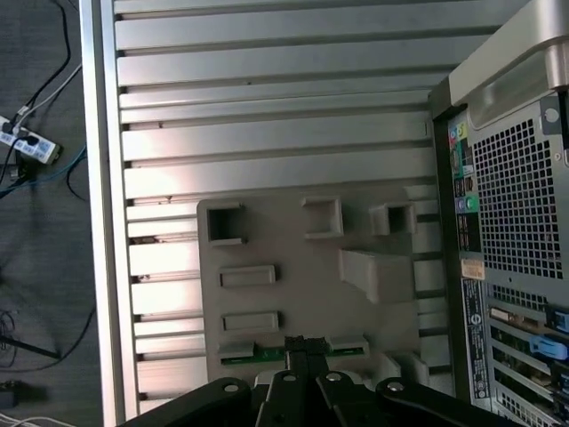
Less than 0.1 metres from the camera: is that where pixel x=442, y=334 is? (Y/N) N.
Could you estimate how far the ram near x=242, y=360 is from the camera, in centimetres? About 33.1 centimetres.
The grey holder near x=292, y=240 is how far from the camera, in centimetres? About 35.8 centimetres.
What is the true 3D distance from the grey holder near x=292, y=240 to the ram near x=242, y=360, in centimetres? About 12.5 centimetres.
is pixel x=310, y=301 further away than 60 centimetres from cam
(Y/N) N.
